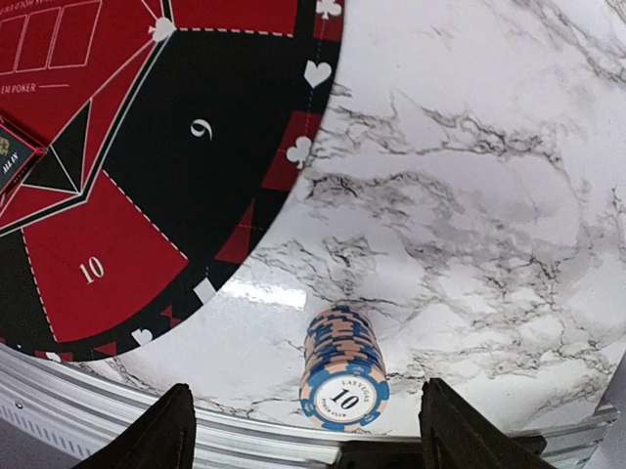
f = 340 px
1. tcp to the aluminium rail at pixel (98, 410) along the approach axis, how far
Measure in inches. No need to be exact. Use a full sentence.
In the gripper's forward direction, the gap from the tips to the aluminium rail at pixel (98, 410) measures 3 inches.
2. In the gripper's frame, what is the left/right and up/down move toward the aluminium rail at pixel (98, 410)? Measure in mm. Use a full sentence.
It's 168 millimetres left and 136 millimetres down in the gripper's frame.
